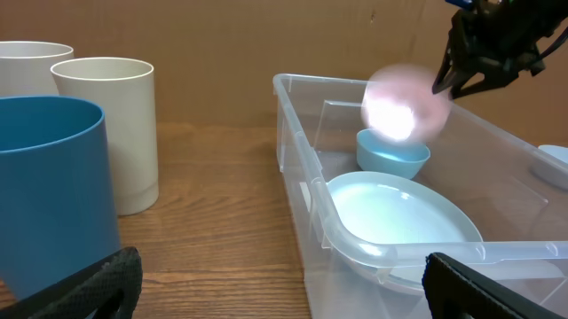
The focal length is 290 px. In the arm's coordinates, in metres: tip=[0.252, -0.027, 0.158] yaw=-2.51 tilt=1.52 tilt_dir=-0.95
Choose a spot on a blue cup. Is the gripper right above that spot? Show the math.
Blue cup: pixel (385, 158)
Spot straight below the gripper: below the picture
Gap right in the picture ≈ 0.160 m
Gap up in the picture ≈ 0.299 m
Picture right, in the arm's axes = (cos(yaw), sin(yaw)) = (cos(-2.51), sin(-2.51)) = (-0.807, -0.590)
Picture up, in the arm's axes = (-sin(yaw), cos(yaw)) = (0.590, -0.807)
Move = gap right × picture right + gap up × picture up = 0.160 × (-0.807, -0.590) + 0.299 × (0.590, -0.807) = (0.047, -0.336) m
Target = tip + move = (0.252, -0.027) + (0.047, -0.336) = (0.299, -0.363) m
Length of the move = √(0.047² + (-0.336)²) = 0.339 m
Lined up (within 0.02 m)? 0.339 ≥ 0.02, so no
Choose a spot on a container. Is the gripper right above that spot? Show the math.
Container: pixel (477, 169)
Spot straight below the gripper: below the picture
Gap right in the picture ≈ 0.276 m
Gap up in the picture ≈ 0.266 m
Picture right, in the arm's axes = (cos(yaw), sin(yaw)) = (cos(-2.51), sin(-2.51)) = (-0.807, -0.590)
Picture up, in the arm's axes = (-sin(yaw), cos(yaw)) = (0.590, -0.807)
Move = gap right × picture right + gap up × picture up = 0.276 × (-0.807, -0.590) + 0.266 × (0.590, -0.807) = (-0.066, -0.378) m
Target = tip + move = (0.252, -0.027) + (-0.066, -0.378) = (0.186, -0.405) m
Length of the move = √((-0.066)² + (-0.378)²) = 0.384 m
Lined up (within 0.02 m)? 0.384 ≥ 0.02, so no
